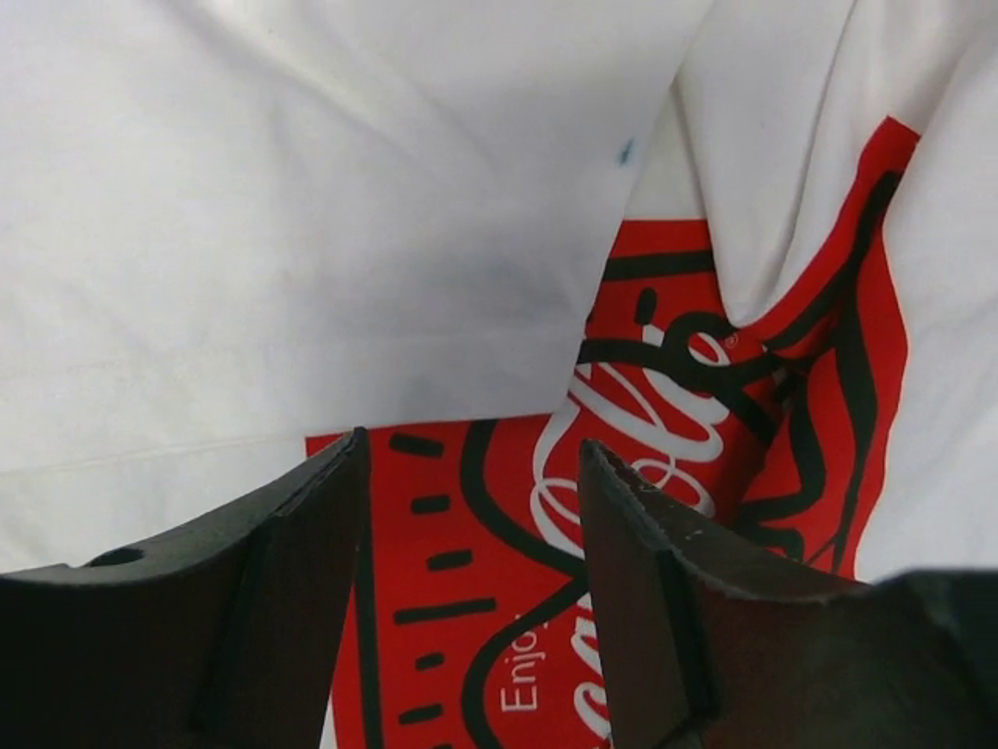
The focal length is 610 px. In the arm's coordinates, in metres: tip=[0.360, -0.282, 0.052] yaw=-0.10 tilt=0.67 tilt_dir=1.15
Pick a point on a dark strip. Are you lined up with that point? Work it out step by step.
Dark strip: pixel (417, 615)
Spot straight below the gripper: (450, 410)
Offset right in the image ≈ -0.011 m
Offset up in the image ≈ -0.072 m
Image right, in the arm's axes = (cos(yaw), sin(yaw)) = (cos(-0.10), sin(-0.10)) = (0.995, -0.100)
Image up, in the arm's axes = (-sin(yaw), cos(yaw)) = (0.100, 0.995)
Move = offset right × image right + offset up × image up = -0.011 × (0.995, -0.100) + (-0.072) × (0.100, 0.995) = (-0.018, -0.071) m
Target = tip + move = (0.360, -0.282) + (-0.018, -0.071) = (0.342, -0.353) m
Length of the move = √((-0.018)² + (-0.071)²) = 0.073 m
Lined up (within 0.02 m)? 0.073 ≥ 0.02, so no
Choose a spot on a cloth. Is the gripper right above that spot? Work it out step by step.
Cloth: pixel (297, 222)
Spot straight below the gripper: (450, 410)
Offset right in the image ≈ -0.041 m
Offset up in the image ≈ 0.053 m
Image right, in the arm's axes = (cos(yaw), sin(yaw)) = (cos(-0.10), sin(-0.10)) = (0.995, -0.100)
Image up, in the arm's axes = (-sin(yaw), cos(yaw)) = (0.100, 0.995)
Move = offset right × image right + offset up × image up = -0.041 × (0.995, -0.100) + 0.053 × (0.100, 0.995) = (-0.035, 0.057) m
Target = tip + move = (0.360, -0.282) + (-0.035, 0.057) = (0.325, -0.225) m
Length of the move = √((-0.035)² + 0.057²) = 0.067 m
Lined up (within 0.02 m)? 0.067 ≥ 0.02, so no
